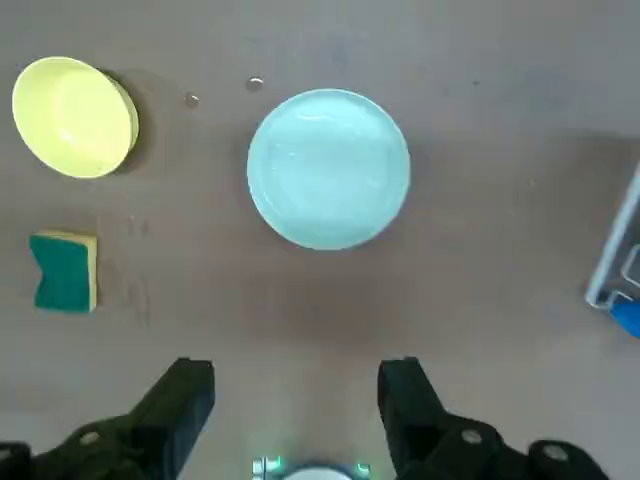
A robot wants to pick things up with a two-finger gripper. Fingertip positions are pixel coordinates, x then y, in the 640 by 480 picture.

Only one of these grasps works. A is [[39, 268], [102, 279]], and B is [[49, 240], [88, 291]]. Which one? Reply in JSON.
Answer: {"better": "A", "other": "too_narrow"}

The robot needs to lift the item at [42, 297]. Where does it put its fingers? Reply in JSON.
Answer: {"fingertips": [[38, 268], [103, 274]]}

